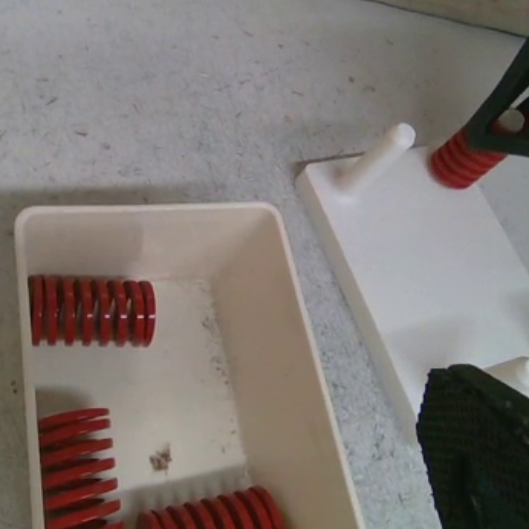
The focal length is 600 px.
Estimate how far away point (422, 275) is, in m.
0.33
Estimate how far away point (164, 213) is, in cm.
24.0
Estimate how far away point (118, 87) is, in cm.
35.1
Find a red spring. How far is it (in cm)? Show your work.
Position in the image: (74, 309)
Edges: (92, 279), (92, 343)
Apparent size = 343 − 279 = 64 px
Real size ≈ 2.8 cm
Distance = focal length × real size / apparent size = 600 × 2.8 / 64 = 26.2 cm
